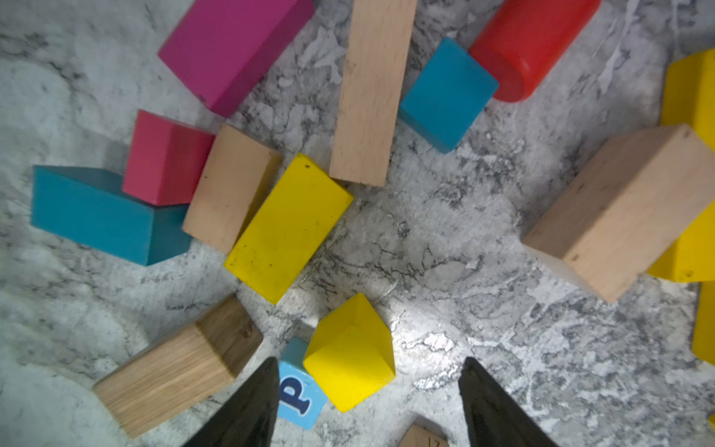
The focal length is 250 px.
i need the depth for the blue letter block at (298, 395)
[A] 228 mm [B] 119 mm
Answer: B
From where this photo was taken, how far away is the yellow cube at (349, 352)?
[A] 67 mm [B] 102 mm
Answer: B
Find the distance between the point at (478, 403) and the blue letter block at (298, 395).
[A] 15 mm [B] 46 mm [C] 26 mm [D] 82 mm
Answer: D
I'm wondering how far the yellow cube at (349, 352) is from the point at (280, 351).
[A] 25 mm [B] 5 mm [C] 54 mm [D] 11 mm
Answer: C
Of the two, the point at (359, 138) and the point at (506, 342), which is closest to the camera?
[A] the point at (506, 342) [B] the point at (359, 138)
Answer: B
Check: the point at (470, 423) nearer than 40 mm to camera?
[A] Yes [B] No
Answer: B
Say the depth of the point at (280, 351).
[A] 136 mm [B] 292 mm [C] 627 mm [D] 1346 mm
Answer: A
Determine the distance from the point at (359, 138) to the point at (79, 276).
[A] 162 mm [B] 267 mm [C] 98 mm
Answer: A
